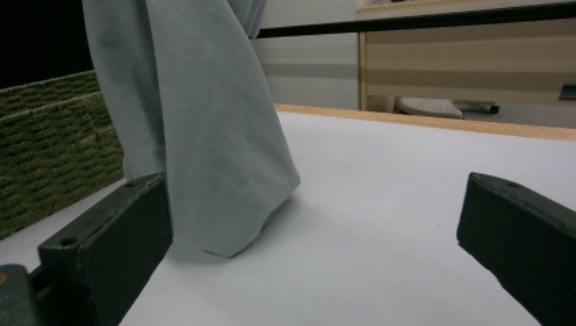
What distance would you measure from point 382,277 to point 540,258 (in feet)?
0.537

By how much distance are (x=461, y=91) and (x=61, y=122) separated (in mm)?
1454

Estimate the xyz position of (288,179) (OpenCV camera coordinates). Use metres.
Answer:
(0.001, 0.017, 0.285)

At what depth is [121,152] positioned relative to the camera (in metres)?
0.411

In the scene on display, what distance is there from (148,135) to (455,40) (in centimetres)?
138.2

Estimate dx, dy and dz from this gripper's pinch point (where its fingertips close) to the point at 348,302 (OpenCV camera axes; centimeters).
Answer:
(3.4, 9.1, 9.4)

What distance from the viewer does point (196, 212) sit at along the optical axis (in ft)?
0.809

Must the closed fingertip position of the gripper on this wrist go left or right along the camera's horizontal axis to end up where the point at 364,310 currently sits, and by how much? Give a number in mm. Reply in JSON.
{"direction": "right", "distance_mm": 44}

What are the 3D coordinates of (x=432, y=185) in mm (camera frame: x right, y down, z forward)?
(154, 24, 312)

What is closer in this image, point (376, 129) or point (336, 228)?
point (336, 228)

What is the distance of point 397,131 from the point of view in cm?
44.0

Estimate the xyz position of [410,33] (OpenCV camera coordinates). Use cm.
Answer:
(55.7, -58.4, 132.5)

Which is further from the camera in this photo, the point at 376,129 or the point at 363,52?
the point at 363,52

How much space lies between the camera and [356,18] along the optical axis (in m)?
1.400

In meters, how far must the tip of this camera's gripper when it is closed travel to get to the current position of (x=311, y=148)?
0.315

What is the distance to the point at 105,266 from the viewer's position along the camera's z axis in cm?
6.3

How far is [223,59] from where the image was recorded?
0.760 ft

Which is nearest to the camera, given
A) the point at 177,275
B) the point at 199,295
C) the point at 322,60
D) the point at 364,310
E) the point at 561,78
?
the point at 364,310

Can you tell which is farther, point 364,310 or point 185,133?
point 185,133

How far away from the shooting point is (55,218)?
353mm

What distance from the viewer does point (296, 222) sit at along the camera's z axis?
28.8 centimetres

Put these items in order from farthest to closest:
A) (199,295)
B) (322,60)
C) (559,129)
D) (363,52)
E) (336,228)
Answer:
(322,60) → (363,52) → (559,129) → (336,228) → (199,295)

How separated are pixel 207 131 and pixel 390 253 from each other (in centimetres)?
17.8

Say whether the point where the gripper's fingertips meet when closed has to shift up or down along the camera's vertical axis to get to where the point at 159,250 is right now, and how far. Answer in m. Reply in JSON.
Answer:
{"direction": "down", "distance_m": 0.019}

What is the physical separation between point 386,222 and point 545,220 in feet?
0.691

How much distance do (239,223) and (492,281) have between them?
0.193 m

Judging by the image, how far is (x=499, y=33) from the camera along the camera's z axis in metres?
1.144
